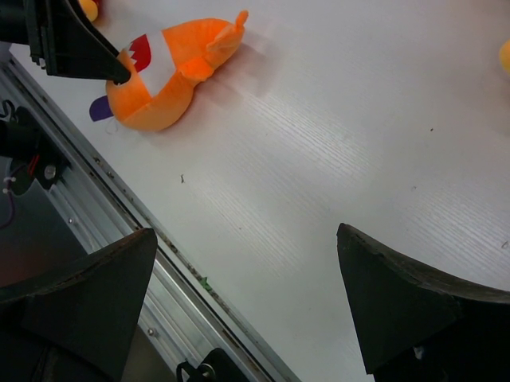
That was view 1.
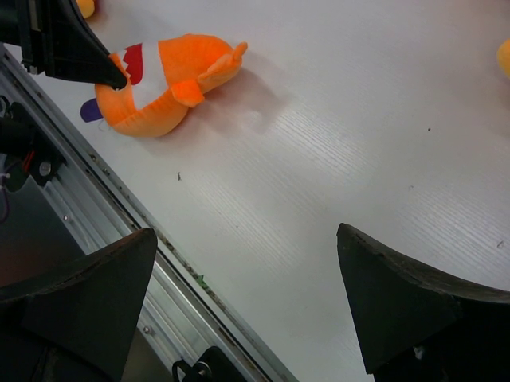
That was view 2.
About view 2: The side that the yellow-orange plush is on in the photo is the left.
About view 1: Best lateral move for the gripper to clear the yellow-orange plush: right.
